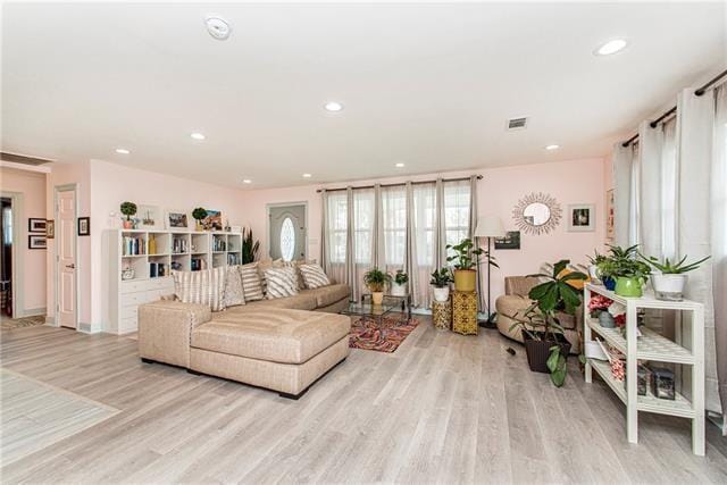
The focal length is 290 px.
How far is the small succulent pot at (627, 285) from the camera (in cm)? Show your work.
Edge pixels: (614, 286), (643, 286)
Physical size ≈ 19.2 cm
Apparent size = 643 − 614 = 29 px
Depth = focal length × physical size ÷ apparent size = 290 × 19.2 ÷ 29 = 192.0 cm
